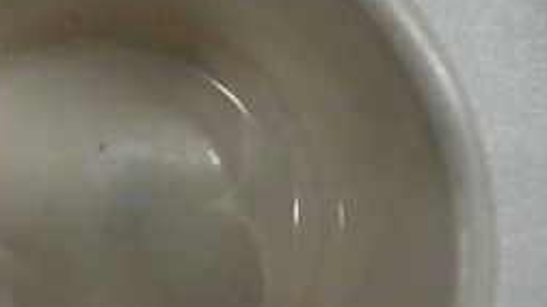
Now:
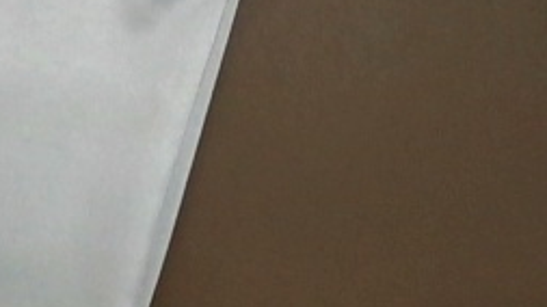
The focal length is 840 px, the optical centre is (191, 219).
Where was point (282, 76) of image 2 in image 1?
out of view
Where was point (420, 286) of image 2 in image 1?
out of view
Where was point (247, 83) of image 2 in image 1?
out of view
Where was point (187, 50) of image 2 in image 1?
out of view
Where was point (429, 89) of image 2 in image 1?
out of view
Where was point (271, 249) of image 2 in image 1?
out of view
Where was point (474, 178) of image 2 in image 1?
out of view
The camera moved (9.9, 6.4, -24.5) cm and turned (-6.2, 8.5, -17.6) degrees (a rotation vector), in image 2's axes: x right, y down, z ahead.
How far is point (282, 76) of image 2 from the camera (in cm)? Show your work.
Same point in image 1: out of view, so can't triangulate
Depth ≈ 44.3 cm
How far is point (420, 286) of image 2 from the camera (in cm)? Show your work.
Same point in image 1: out of view, so can't triangulate
Depth ≈ 47.5 cm
